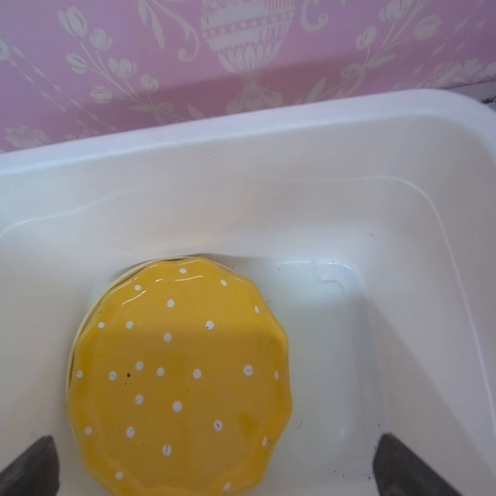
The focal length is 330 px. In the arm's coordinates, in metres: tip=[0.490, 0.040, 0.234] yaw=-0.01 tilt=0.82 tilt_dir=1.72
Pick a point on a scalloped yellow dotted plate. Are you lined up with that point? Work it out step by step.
Scalloped yellow dotted plate: pixel (180, 397)
Going straight down, the gripper lands at: (247, 414)
Offset right in the picture ≈ -0.056 m
Offset up in the picture ≈ 0.011 m
Picture right, in the arm's axes = (cos(yaw), sin(yaw)) = (cos(-0.01), sin(-0.01)) = (1.000, -0.010)
Picture up, in the arm's axes = (-sin(yaw), cos(yaw)) = (0.010, 1.000)
Move = offset right * picture right + offset up * picture up = -0.056 * (1.000, -0.010) + 0.011 * (0.010, 1.000) = (-0.056, 0.012) m
Target = tip + move = (0.490, 0.040) + (-0.056, 0.012) = (0.434, 0.052) m
Distance to move = sqrt((-0.056)^2 + 0.012^2) = 0.057 m
Lined up (within 0.02 m)? 0.057 >= 0.02, so no
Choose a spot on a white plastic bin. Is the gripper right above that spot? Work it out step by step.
White plastic bin: pixel (377, 206)
Going straight down, the gripper lands at: (247, 414)
Offset right in the picture ≈ 0.102 m
Offset up in the picture ≈ 0.132 m
Picture right, in the arm's axes = (cos(yaw), sin(yaw)) = (cos(-0.01), sin(-0.01)) = (1.000, -0.010)
Picture up, in the arm's axes = (-sin(yaw), cos(yaw)) = (0.010, 1.000)
Move = offset right * picture right + offset up * picture up = 0.102 * (1.000, -0.010) + 0.132 * (0.010, 1.000) = (0.103, 0.131) m
Target = tip + move = (0.490, 0.040) + (0.103, 0.131) = (0.593, 0.171) m
Distance to move = sqrt(0.103^2 + 0.131^2) = 0.167 m
Lined up (within 0.02 m)? 0.167 >= 0.02, so no
